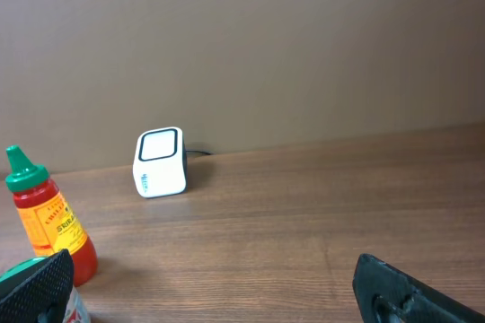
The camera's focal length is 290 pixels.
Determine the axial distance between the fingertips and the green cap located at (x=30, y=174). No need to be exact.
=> 20 centimeters.
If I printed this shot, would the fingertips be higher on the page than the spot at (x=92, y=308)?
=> Yes.
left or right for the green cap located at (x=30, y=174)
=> Left.
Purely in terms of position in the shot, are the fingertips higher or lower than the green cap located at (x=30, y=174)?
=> Lower.
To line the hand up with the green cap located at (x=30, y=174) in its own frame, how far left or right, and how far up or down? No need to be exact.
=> 19 centimeters left, 7 centimeters down.
